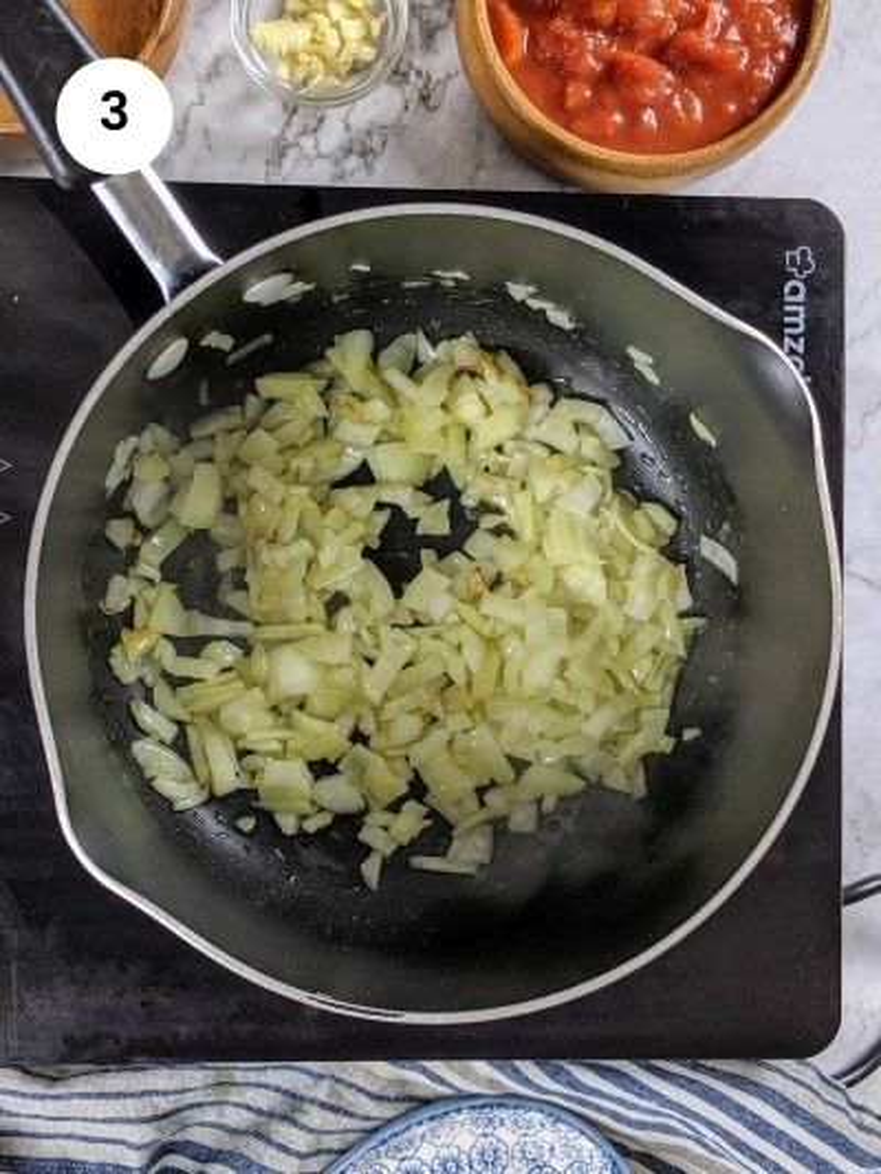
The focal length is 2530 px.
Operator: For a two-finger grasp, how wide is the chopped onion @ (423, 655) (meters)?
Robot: The chopped onion @ (423, 655): about 0.171 m.
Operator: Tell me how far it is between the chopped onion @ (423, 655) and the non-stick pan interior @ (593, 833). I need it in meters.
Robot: approx 0.071 m
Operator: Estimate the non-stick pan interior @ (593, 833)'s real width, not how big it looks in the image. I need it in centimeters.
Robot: 21.7 cm wide.
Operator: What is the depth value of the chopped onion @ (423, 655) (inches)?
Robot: The depth is 27.8 in.
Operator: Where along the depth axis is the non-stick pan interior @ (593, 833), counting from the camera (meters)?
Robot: The non-stick pan interior @ (593, 833) sits about 0.718 m away.
